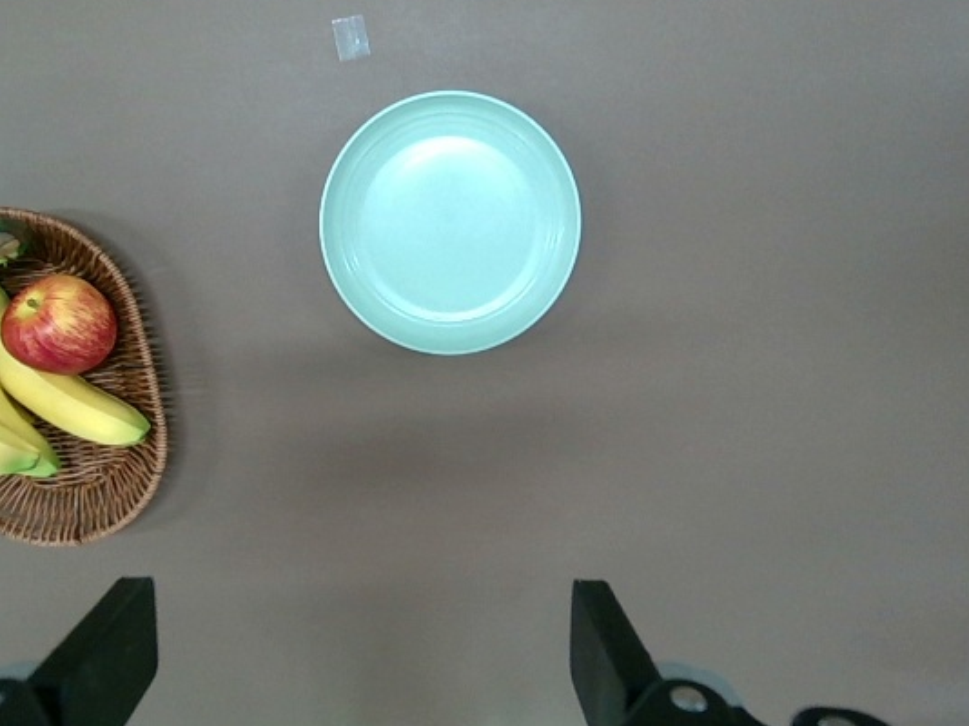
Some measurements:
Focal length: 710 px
**Question:** From the fingertips, how would one move along the gripper's axes to arrive at the plate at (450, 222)? Use meters.
**Answer:** 0.041 m right, then 0.111 m up, then 0.396 m forward.

